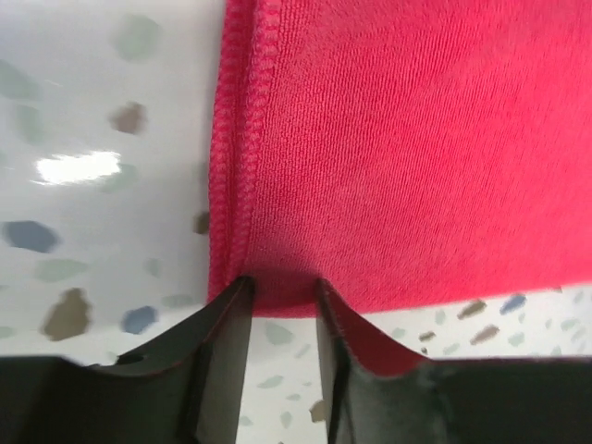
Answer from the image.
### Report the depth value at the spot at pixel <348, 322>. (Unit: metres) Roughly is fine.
0.10

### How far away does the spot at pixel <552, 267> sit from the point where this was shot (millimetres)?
190

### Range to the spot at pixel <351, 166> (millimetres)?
136

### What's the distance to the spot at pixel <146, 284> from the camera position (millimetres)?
142

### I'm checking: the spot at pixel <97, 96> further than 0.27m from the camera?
no

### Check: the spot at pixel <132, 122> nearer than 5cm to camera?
no

